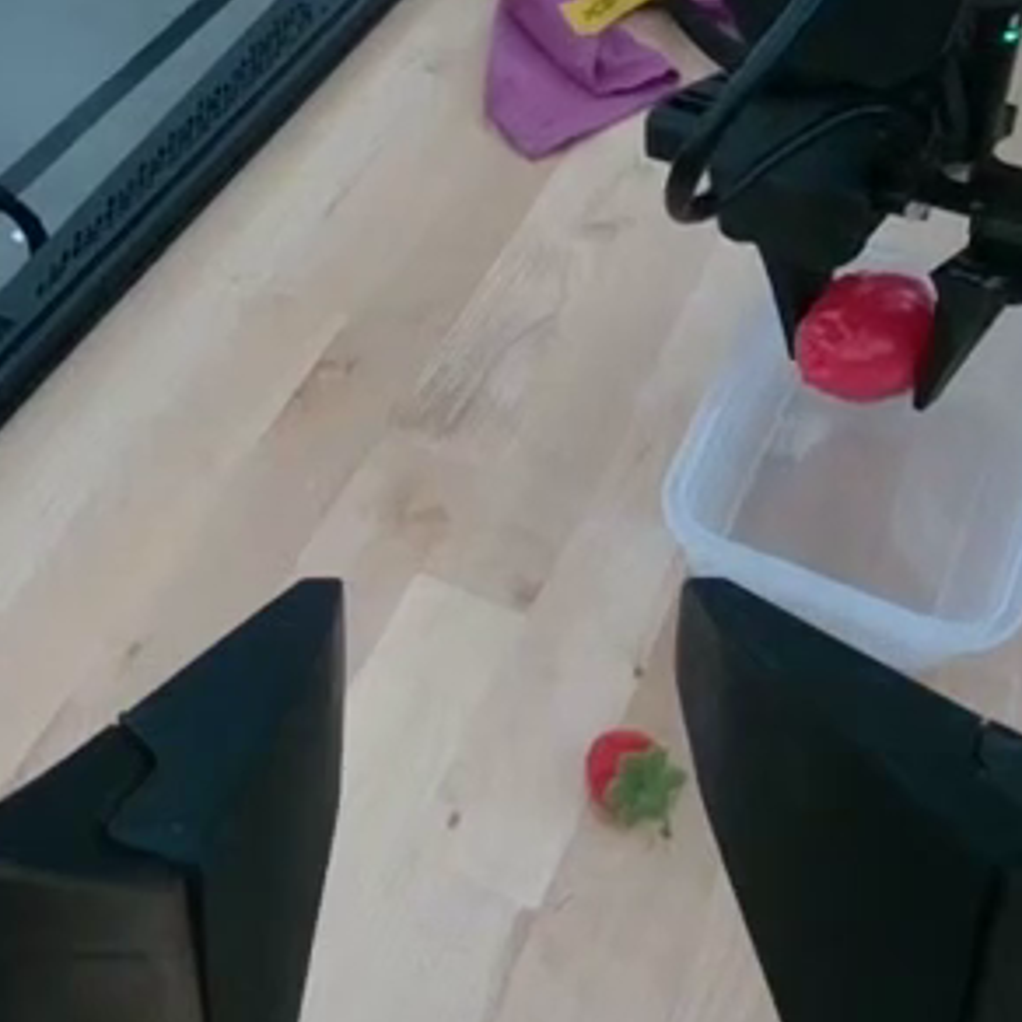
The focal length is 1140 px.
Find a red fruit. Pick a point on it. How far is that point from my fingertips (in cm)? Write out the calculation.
Where the fingertips would meet: at (523, 638), depth ≈ 11.0 cm
Red fruit: at (866, 330), depth ≈ 39.7 cm
Ahead = object depth − fingertip depth = 39.7 − 11.0 = 28.7 cm
Right of the fingertips ≈ 14.7 cm
Down from the fingertips ≈ -5.8 cm
Distance = √(ahead² + right² + down²) = √(28.7² + 14.7² + (-5.8)²) = 32.8 cm
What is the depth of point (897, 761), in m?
0.069
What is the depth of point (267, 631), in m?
0.092
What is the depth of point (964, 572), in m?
0.418
